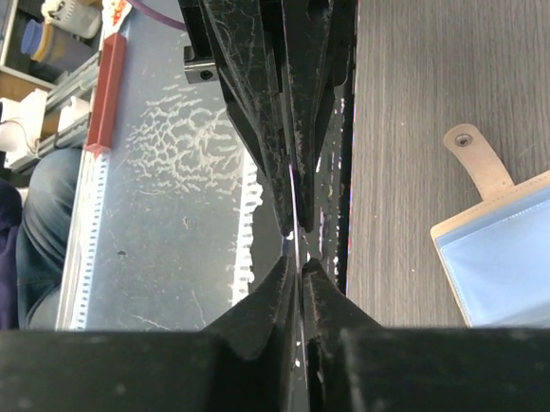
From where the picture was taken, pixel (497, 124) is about 0.267 m away.
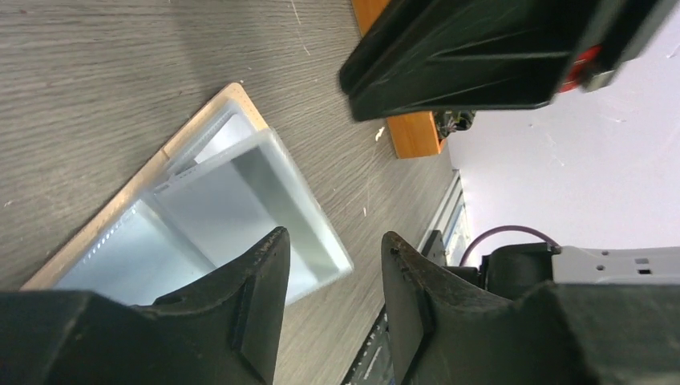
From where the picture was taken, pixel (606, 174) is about 0.553 m away.
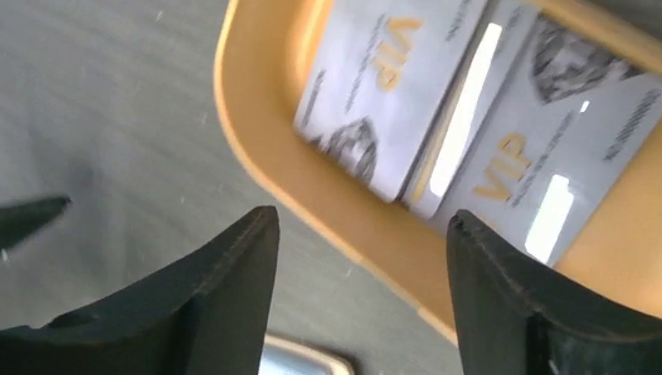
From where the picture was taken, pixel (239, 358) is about 0.107 m away.
